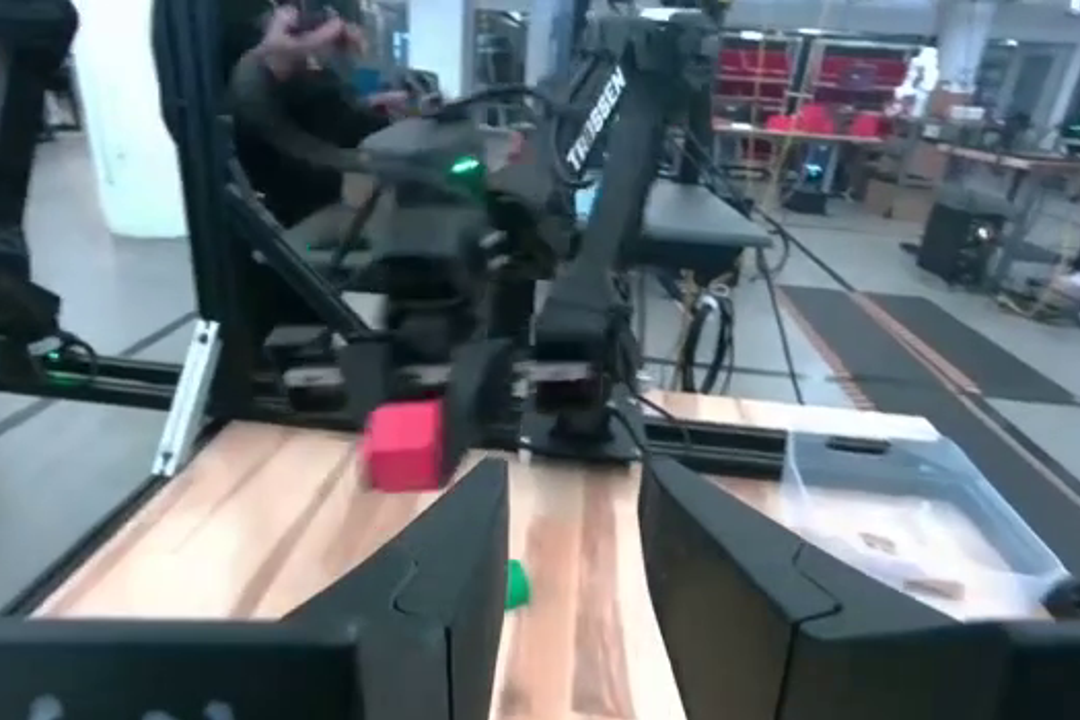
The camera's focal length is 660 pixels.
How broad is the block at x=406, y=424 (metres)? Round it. 0.04 metres
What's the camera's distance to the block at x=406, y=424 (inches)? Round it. 12 inches
